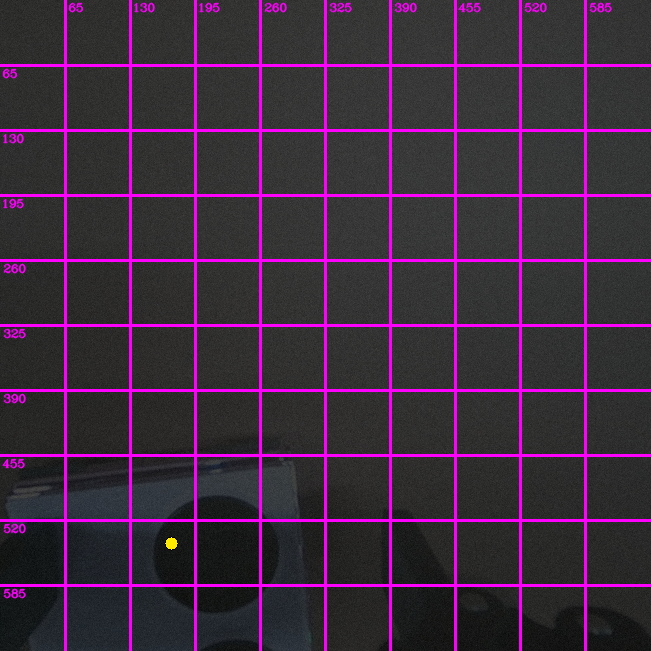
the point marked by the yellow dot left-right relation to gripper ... Left
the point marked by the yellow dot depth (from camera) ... 5.6 inches
